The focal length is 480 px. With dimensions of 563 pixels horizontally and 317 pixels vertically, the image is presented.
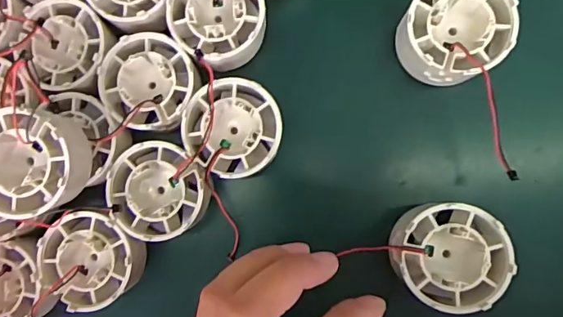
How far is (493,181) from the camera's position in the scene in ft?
0.990

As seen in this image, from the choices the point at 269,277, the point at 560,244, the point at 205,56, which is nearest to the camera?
the point at 269,277

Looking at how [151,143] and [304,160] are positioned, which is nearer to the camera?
[151,143]

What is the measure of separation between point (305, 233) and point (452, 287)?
93mm

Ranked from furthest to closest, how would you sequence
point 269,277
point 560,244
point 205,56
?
1. point 560,244
2. point 205,56
3. point 269,277

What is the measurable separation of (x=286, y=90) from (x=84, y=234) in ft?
0.488

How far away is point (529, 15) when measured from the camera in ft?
1.016

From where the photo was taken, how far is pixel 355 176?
31.0 cm

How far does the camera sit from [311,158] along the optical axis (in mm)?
306

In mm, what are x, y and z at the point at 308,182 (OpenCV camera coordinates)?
(16, 15, 306)

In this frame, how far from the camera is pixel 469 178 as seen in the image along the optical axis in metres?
0.305

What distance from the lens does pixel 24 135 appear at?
0.689ft

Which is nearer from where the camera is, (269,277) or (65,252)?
(269,277)

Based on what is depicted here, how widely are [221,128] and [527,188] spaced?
18.3 cm

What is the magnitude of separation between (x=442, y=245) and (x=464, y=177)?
66 millimetres

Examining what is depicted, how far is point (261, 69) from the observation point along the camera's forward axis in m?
0.297

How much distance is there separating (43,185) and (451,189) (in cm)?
23.5

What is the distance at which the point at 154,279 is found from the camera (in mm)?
283

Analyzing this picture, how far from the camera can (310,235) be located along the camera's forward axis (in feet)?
0.994

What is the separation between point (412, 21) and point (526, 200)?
129 millimetres

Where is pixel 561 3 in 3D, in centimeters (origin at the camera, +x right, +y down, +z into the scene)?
(16.6, -9.3, 30.6)

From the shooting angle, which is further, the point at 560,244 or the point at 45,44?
the point at 560,244

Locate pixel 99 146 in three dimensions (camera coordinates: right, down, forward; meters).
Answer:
(-0.100, -0.007, 0.253)
